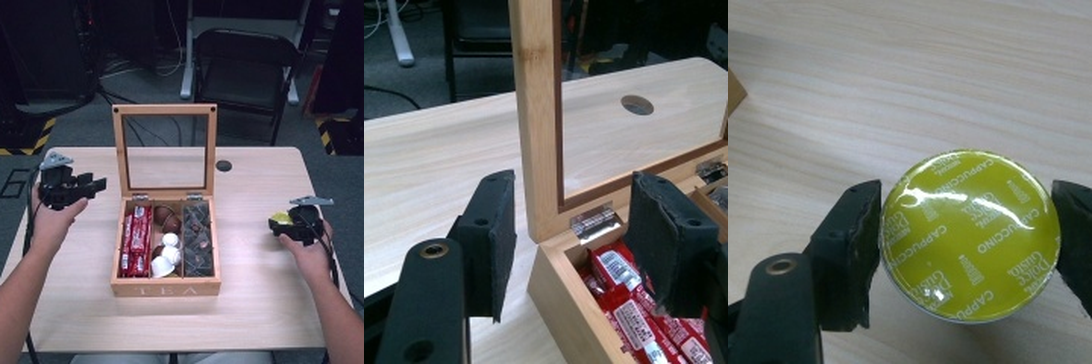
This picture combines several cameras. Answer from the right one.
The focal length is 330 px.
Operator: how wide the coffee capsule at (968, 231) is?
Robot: Approx. 0.046 m.
